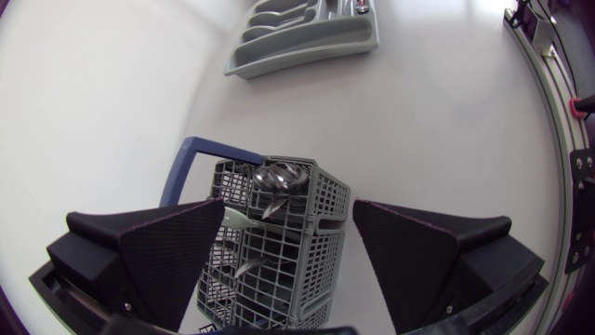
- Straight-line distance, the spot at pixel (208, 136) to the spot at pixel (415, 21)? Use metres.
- 0.550 metres
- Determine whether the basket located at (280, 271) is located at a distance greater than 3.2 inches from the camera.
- yes
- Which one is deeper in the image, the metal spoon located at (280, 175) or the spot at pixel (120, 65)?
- the spot at pixel (120, 65)
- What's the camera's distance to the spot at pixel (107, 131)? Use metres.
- 0.418 metres
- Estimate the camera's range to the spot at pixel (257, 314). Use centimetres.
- 16.6 centimetres
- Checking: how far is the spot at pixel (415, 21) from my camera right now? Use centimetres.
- 29.5 centimetres
